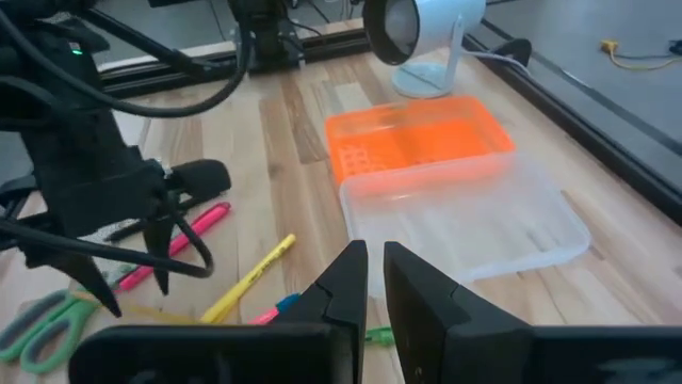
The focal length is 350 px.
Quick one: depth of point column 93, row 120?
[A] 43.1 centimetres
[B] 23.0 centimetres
[B] 23.0 centimetres

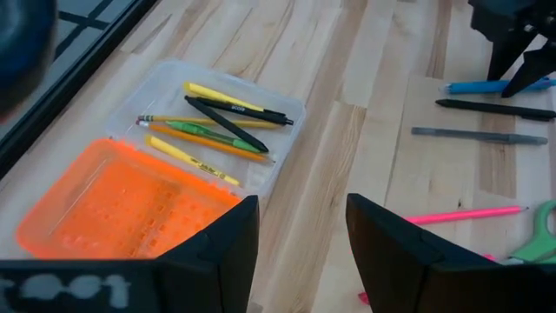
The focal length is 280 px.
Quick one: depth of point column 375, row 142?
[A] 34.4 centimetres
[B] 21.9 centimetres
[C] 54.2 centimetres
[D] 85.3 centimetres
[A] 34.4 centimetres

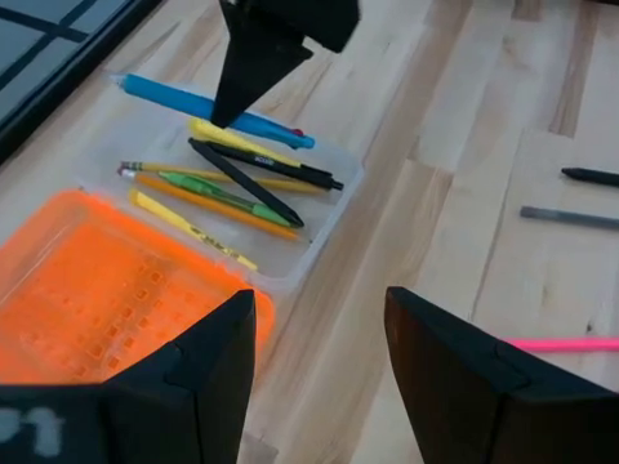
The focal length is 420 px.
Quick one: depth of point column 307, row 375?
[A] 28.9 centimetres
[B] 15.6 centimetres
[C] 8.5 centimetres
[A] 28.9 centimetres

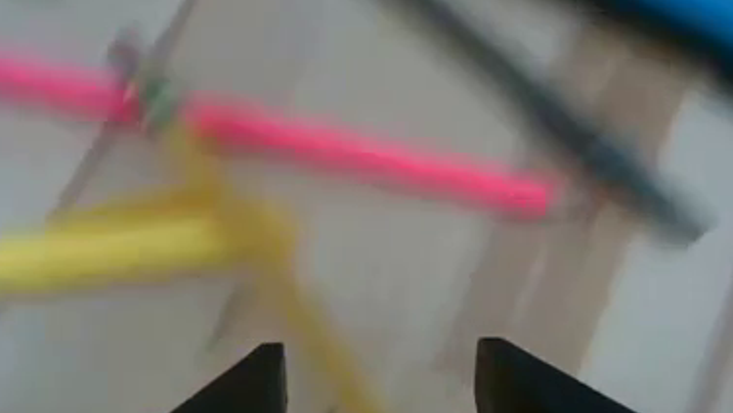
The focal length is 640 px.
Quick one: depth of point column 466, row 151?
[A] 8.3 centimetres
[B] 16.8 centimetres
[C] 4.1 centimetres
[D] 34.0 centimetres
[B] 16.8 centimetres

